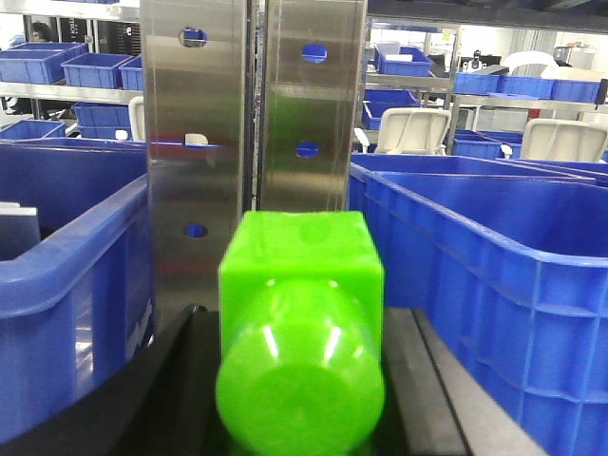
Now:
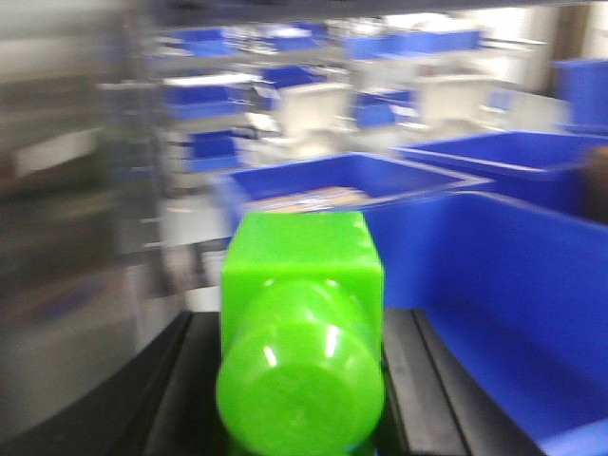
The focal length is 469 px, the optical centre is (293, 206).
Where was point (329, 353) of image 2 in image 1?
moved
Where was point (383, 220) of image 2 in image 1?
[487, 194]
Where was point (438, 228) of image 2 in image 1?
[541, 214]
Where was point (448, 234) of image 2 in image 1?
[551, 222]
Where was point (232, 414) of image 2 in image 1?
on the gripper
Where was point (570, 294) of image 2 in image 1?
out of view
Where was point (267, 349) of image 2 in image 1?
moved
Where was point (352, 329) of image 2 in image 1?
on the gripper
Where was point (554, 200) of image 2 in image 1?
out of view
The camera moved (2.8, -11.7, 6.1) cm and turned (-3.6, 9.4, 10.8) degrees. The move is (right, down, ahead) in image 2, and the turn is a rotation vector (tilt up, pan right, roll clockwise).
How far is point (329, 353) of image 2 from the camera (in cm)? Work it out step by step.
In image 1: it moved, so can't triangulate
Depth by eye ≈ 7.7 cm
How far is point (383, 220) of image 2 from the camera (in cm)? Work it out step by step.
In image 1: (487, 194)
Lens distortion: small
Without the rotation = (487, 194) rotated by (3.6, -9.4, -10.8) degrees = (395, 138)
Parallax in y = 138 - 220 = -82 px
Pixels from centre = 138 - 206 = -68 px
Depth = (focal length × move down - pixels from centre × move ahead) / parallax = (469 × (-11.7) - (-68) × 6.1) / (-82) = (-5487.3 - (-414.8)) / (-82) = -5072.5 / (-82) = 61.9 cm
